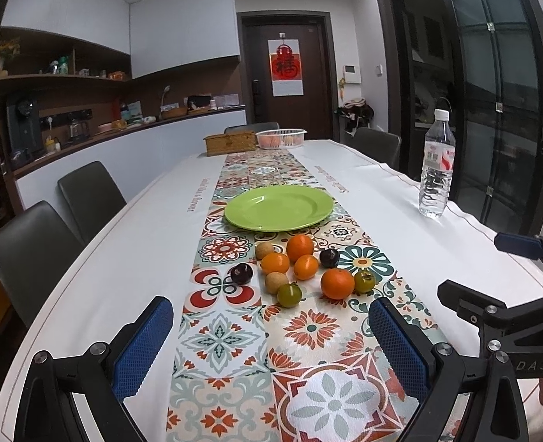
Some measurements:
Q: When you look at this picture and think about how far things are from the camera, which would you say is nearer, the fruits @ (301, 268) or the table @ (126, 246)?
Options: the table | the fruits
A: the fruits
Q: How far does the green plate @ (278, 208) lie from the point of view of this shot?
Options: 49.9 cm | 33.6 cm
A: 49.9 cm
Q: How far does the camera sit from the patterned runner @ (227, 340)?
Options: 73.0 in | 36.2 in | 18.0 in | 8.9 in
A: 8.9 in
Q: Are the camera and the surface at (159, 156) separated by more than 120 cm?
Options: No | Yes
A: Yes
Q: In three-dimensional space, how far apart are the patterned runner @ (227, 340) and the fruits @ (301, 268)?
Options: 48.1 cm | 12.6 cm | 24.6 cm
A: 12.6 cm
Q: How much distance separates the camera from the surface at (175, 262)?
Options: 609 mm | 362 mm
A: 362 mm
